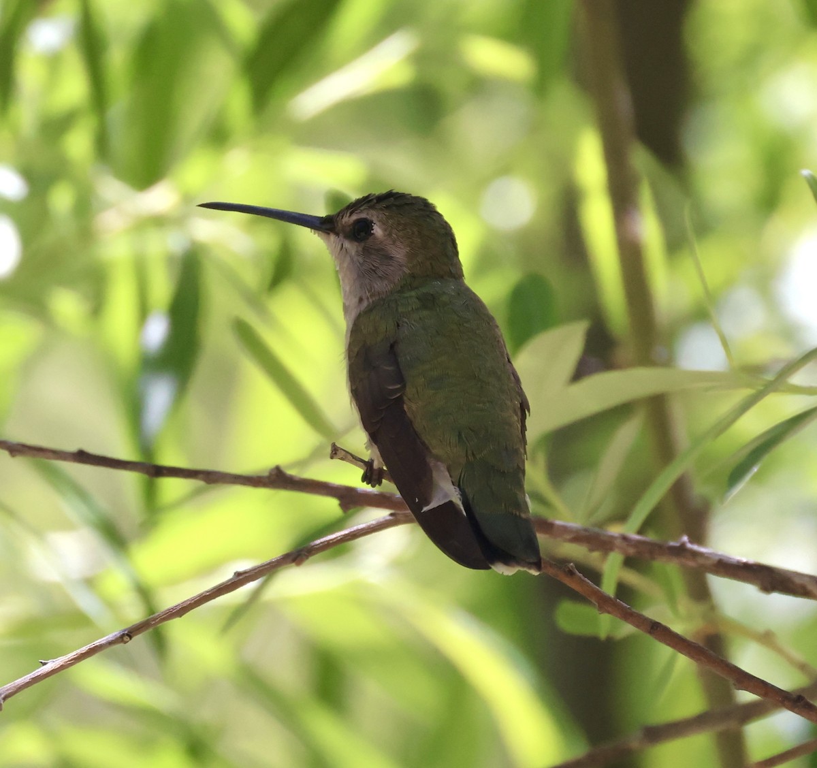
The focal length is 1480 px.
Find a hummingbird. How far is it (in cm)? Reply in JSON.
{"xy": [429, 376], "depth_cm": 23.2}
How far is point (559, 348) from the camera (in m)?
0.198
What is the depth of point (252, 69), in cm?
23.8
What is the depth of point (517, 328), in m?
0.220
